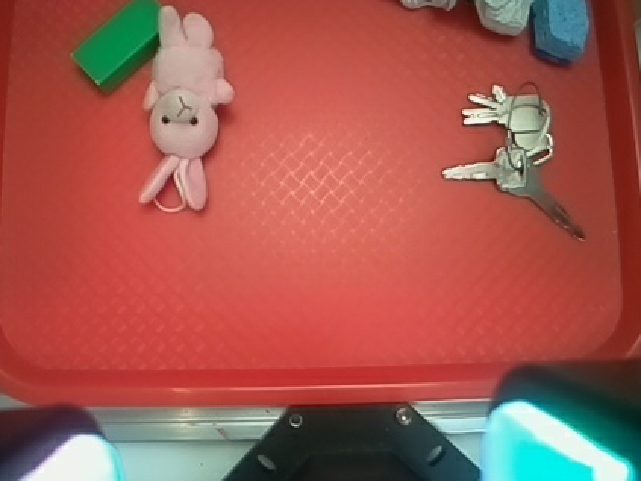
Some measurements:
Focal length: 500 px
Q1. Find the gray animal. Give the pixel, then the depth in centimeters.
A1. not in this picture

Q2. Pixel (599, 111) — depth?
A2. about 32.3 cm

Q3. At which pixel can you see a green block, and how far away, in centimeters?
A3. (117, 41), 30.8 cm

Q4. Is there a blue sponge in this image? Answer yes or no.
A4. yes

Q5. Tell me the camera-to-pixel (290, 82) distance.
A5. about 31.8 cm

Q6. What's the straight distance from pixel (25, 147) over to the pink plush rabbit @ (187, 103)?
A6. about 11.3 cm

